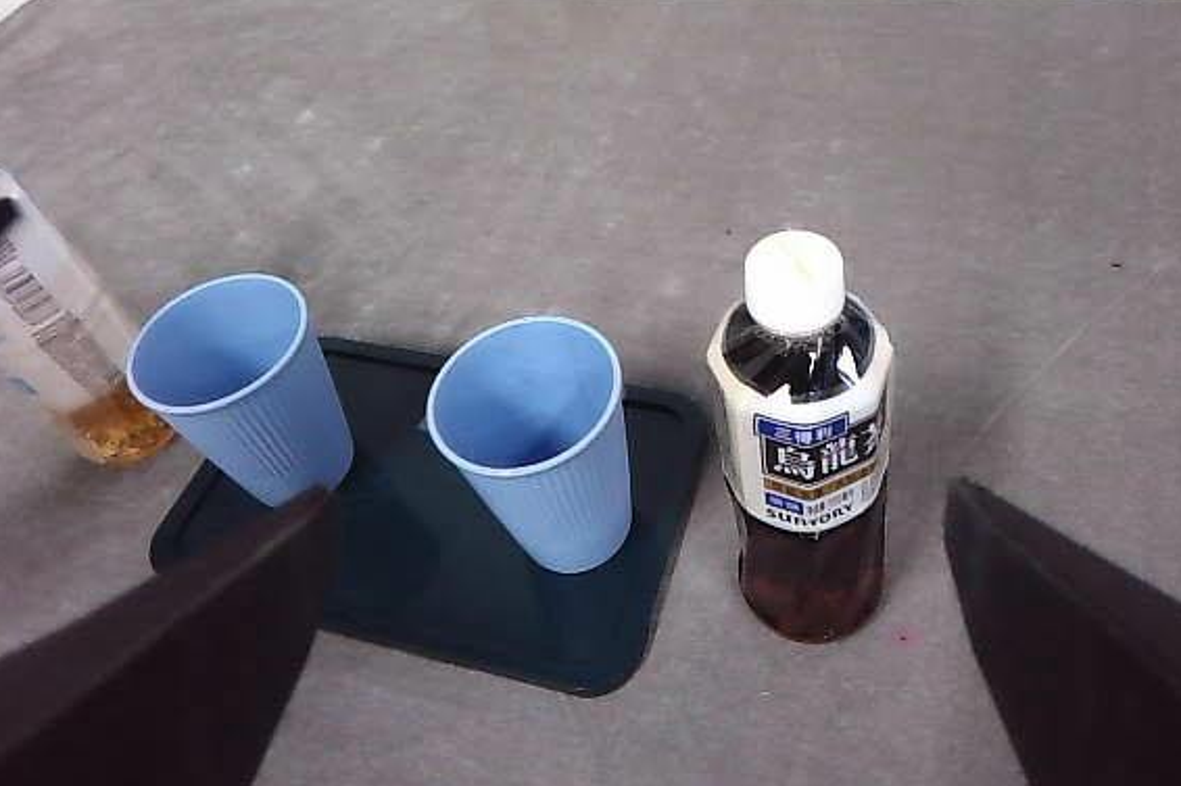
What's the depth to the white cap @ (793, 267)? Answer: 286mm
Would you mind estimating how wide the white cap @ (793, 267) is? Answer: 30mm
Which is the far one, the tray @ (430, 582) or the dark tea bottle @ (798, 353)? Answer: the tray
